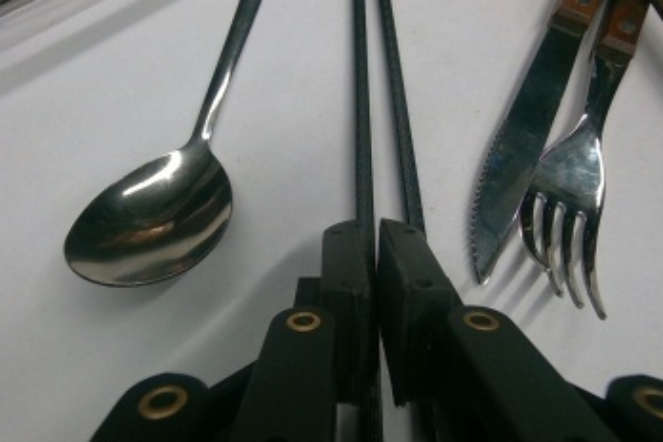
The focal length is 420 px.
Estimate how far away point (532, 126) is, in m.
0.133
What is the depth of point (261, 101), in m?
0.135
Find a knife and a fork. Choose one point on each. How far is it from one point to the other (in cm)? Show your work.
Knife: pixel (517, 147), depth ≈ 13.0 cm
Fork: pixel (568, 187), depth ≈ 12.7 cm
Gap across the image ≈ 1.9 cm
Depth gap = 13.0 − 12.7 = 0.3 cm
Distance = √(gap across the image² + depth gap²) = √(1.9² + 0.3²) = 1.9 cm
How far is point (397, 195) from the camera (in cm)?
12.5
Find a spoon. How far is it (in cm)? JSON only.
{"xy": [147, 229], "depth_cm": 9.5}
